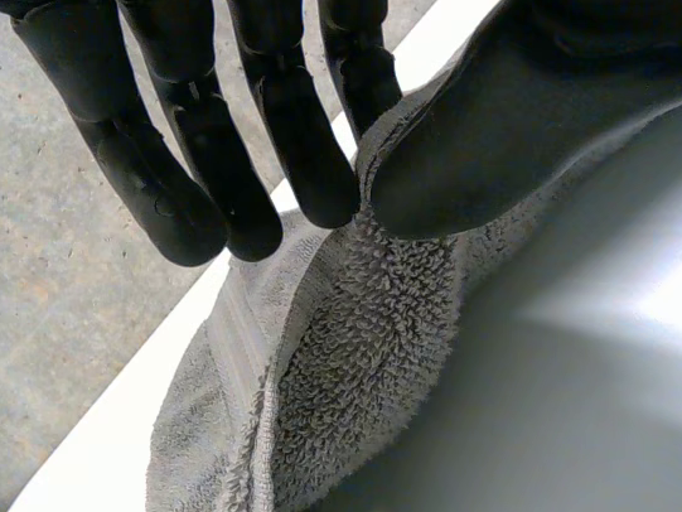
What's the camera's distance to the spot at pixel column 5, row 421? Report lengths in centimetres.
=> 61.0 centimetres
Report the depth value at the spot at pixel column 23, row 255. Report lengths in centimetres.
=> 61.0 centimetres
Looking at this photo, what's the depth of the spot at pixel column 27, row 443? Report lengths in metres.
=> 0.621 metres
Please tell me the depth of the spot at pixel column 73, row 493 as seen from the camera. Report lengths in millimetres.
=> 470 millimetres
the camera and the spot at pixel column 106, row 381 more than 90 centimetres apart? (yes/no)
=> no
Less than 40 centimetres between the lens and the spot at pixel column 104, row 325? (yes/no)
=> no
